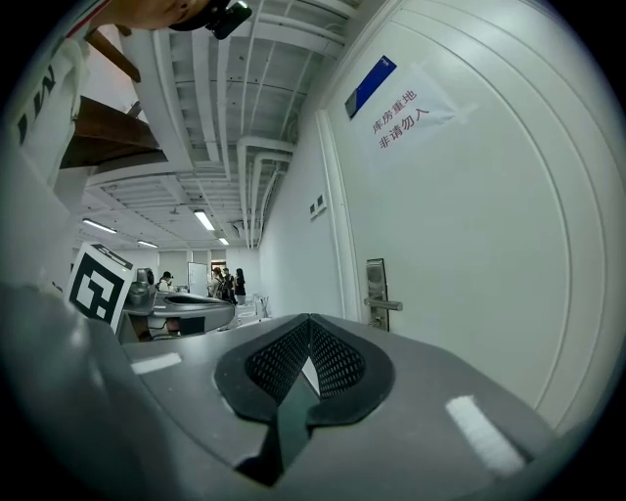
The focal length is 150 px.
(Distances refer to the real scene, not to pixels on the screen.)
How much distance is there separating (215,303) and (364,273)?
0.451 m

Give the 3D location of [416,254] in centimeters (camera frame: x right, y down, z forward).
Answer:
(25.3, 2.0, 32.2)

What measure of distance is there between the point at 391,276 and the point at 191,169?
2.078m

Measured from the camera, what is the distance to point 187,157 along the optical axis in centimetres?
109.9

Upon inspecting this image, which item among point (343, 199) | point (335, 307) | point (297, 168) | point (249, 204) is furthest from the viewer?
point (249, 204)

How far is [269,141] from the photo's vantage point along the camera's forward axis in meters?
1.076

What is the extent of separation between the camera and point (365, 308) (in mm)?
489

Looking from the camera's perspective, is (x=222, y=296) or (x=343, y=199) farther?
(x=222, y=296)

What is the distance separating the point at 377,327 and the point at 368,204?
40.8 cm

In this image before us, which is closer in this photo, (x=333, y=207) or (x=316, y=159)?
(x=333, y=207)

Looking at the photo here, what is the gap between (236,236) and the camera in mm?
3251

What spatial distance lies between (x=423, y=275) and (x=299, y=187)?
1.014 m

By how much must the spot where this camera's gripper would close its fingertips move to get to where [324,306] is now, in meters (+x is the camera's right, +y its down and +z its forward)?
(0.065, 0.278, 0.672)

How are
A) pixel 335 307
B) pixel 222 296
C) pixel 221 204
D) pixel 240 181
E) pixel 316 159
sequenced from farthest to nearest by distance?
1. pixel 222 296
2. pixel 221 204
3. pixel 240 181
4. pixel 316 159
5. pixel 335 307

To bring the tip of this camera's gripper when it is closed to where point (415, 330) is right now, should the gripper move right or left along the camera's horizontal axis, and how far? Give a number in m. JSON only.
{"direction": "right", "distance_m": 0.271}

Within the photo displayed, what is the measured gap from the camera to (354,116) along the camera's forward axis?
46.6 centimetres

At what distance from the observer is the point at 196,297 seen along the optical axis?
0.166 meters

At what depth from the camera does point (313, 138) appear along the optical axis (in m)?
0.828

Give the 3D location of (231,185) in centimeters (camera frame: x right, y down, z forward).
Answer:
(-120.9, -90.1, 191.5)

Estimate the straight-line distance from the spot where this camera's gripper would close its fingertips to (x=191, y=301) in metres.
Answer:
0.169

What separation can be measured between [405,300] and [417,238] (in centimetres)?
16.9

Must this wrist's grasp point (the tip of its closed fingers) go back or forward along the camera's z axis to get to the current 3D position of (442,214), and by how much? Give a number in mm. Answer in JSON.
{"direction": "forward", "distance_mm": 150}

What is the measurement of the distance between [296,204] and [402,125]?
937 mm

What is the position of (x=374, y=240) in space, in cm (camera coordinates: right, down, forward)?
(19.3, -2.1, 45.1)

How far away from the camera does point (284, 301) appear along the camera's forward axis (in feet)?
5.620

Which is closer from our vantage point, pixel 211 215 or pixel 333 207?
pixel 333 207

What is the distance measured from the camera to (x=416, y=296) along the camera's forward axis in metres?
0.319
